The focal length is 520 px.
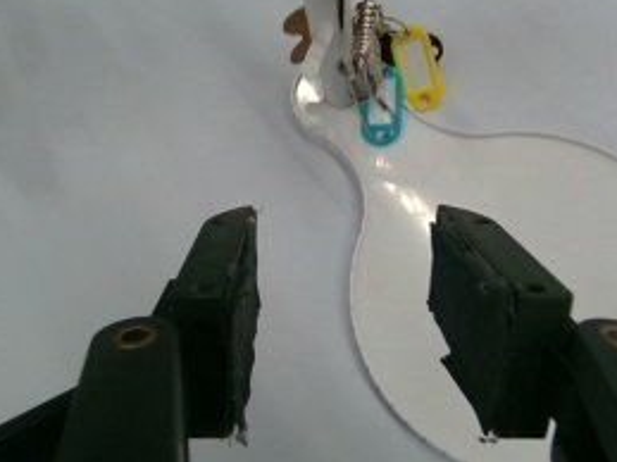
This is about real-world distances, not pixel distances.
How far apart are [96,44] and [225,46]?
0.305 ft

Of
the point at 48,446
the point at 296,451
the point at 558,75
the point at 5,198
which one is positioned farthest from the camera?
the point at 5,198

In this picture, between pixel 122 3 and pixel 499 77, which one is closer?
pixel 499 77

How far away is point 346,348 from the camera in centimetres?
26.8

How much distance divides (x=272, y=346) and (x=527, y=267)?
209 mm

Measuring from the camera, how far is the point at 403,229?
26.8cm

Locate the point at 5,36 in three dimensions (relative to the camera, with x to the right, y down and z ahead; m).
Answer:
(-0.217, -0.139, 0.363)

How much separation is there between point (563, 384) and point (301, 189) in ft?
0.760

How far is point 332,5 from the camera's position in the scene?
0.216m

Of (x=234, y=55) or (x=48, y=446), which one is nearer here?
(x=48, y=446)

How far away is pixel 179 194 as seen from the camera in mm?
307

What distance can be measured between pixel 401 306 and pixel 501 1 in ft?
0.640

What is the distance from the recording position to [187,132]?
31.8cm

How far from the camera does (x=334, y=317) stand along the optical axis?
273mm

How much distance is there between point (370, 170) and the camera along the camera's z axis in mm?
281

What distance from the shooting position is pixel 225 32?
1.097ft

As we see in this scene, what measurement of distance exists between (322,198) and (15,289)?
0.192 metres

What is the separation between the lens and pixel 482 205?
26.6cm

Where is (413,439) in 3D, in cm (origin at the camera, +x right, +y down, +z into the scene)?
(5.0, 10.0, 25.1)

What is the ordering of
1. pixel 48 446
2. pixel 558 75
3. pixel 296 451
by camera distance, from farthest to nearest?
pixel 558 75 → pixel 296 451 → pixel 48 446

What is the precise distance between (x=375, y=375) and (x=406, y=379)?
15mm

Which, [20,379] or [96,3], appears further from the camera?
[96,3]

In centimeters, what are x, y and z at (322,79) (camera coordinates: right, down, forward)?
(0.7, -7.9, 27.0)
